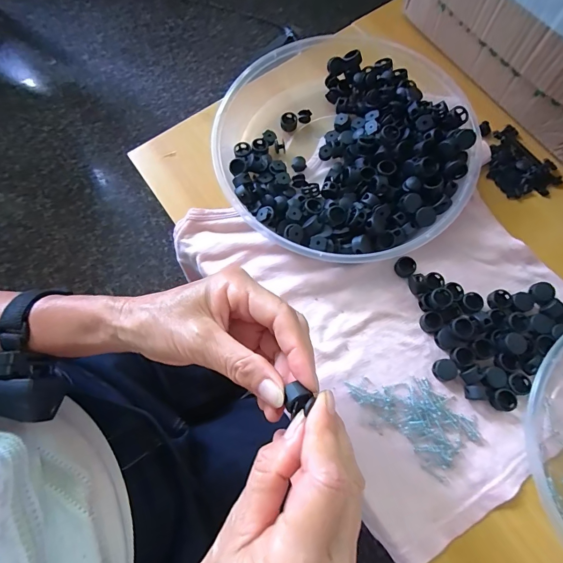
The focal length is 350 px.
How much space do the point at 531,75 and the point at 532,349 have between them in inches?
9.44

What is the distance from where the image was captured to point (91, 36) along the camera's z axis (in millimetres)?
1085

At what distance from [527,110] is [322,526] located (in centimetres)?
39.5

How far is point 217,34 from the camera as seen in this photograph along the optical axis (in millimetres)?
1094

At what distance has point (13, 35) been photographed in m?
1.086

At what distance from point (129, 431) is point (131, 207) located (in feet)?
2.357

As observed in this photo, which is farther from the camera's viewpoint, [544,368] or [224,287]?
[544,368]

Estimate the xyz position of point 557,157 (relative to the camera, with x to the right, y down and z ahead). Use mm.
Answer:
(268, -120, 343)

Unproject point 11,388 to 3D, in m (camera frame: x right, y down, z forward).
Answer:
(-0.182, 0.072, 0.239)

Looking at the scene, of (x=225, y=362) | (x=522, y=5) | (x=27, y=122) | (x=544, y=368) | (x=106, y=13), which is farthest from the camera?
(x=106, y=13)

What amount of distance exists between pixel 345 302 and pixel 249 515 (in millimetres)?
186

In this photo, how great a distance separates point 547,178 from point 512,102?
3.30 inches

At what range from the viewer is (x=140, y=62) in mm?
1054

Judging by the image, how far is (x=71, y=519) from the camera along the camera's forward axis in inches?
10.32

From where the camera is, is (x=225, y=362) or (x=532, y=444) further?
(x=532, y=444)

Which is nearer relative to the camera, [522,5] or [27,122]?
[522,5]

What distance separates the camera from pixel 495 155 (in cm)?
33.9

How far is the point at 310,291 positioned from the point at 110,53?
3.854ft

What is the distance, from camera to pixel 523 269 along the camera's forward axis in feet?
1.020

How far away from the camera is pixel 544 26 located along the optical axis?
279 mm

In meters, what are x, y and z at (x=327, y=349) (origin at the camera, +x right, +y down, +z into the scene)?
(0.039, 0.057, 0.298)

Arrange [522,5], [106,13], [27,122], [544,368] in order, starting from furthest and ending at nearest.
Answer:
[106,13], [27,122], [522,5], [544,368]

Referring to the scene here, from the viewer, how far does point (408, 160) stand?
31.4cm
